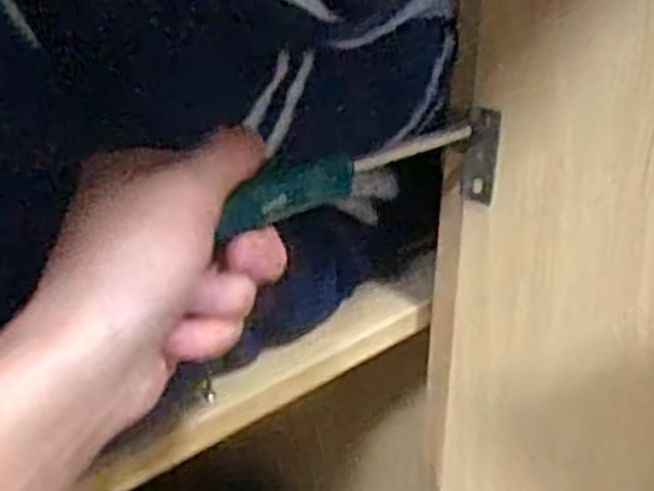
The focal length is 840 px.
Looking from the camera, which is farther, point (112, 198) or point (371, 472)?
point (371, 472)

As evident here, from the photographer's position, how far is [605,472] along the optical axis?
447 mm

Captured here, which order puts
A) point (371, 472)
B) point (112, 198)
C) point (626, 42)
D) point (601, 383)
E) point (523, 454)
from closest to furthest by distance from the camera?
point (112, 198)
point (626, 42)
point (601, 383)
point (523, 454)
point (371, 472)

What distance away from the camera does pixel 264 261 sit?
31.1 centimetres

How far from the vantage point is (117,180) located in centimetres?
28.3

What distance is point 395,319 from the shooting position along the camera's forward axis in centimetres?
49.1

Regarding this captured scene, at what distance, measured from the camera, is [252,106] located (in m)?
0.36

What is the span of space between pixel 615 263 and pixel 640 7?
0.386 ft

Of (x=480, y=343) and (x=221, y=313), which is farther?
(x=480, y=343)

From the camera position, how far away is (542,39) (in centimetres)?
38.7

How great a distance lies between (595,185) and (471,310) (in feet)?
0.33

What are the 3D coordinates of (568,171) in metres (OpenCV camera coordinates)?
(0.115, -0.035, 0.404)

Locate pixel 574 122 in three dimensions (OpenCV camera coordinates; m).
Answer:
(0.114, -0.057, 0.393)

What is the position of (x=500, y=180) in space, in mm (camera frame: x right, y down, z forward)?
(87, -33, 425)

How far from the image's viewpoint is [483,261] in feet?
1.46

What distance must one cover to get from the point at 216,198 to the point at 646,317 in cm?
23.2

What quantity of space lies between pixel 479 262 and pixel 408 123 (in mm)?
82

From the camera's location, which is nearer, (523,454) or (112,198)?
(112,198)

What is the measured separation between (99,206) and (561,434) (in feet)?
0.96

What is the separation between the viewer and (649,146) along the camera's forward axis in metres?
0.38

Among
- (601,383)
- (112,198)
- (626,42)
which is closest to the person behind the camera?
(112,198)

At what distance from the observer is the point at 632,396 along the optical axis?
0.42m
